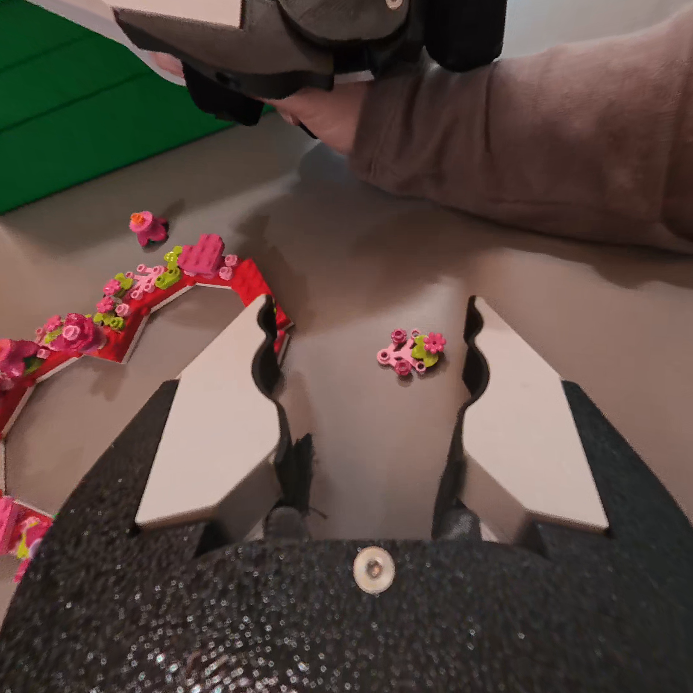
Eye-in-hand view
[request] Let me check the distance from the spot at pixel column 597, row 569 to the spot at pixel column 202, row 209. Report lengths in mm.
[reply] about 263mm
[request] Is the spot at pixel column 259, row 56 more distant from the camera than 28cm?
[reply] no
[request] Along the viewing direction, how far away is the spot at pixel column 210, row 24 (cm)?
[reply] about 11.4cm
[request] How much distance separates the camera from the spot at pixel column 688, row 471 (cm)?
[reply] about 12.1cm
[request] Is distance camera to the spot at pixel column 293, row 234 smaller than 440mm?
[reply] yes
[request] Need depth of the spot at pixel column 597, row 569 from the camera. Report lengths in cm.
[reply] about 5.2cm
